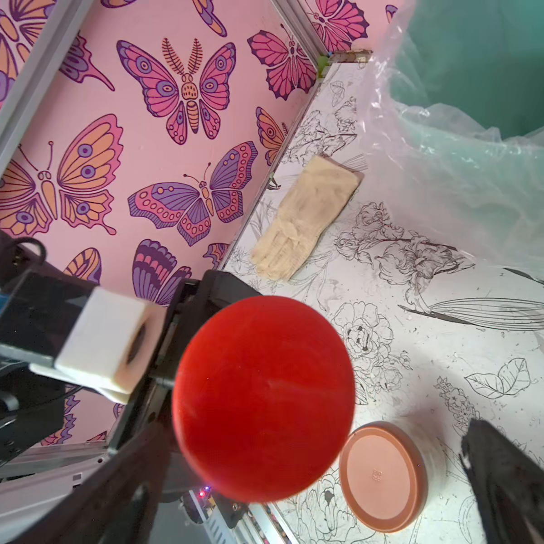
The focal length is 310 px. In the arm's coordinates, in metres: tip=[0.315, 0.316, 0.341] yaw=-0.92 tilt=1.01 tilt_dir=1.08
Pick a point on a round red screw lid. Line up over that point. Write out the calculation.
Round red screw lid: at (265, 400)
Going straight down, the gripper lands at: (329, 439)
Error right in the picture ≈ -0.014 m
Error up in the picture ≈ 0.011 m
Picture right, in the arm's axes = (cos(yaw), sin(yaw)) = (cos(-0.92), sin(-0.92)) = (0.606, -0.796)
Picture up, in the arm's axes = (-sin(yaw), cos(yaw)) = (0.796, 0.606)
Move = error right * picture right + error up * picture up = -0.014 * (0.606, -0.796) + 0.011 * (0.796, 0.606) = (0.000, 0.018) m
Goal = tip + move = (0.315, 0.316) + (0.000, 0.018) = (0.315, 0.334) m
Length of the move = sqrt(0.000^2 + 0.018^2) = 0.018 m
Lined up before the move (within 0.02 m)? 0.018 < 0.02, so yes
